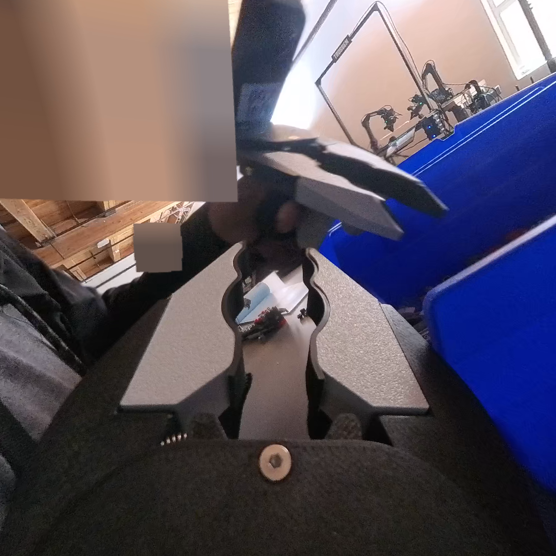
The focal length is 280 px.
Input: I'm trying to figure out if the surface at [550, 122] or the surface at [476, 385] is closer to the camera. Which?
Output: The surface at [476, 385].
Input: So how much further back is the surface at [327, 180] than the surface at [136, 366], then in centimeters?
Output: Roughly 8.7 cm.
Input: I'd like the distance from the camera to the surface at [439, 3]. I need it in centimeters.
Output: Roughly 279.4 cm.
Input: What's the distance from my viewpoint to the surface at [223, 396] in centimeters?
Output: Roughly 7.2 cm.
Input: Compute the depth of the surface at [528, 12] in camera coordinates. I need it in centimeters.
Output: Roughly 233.3 cm.
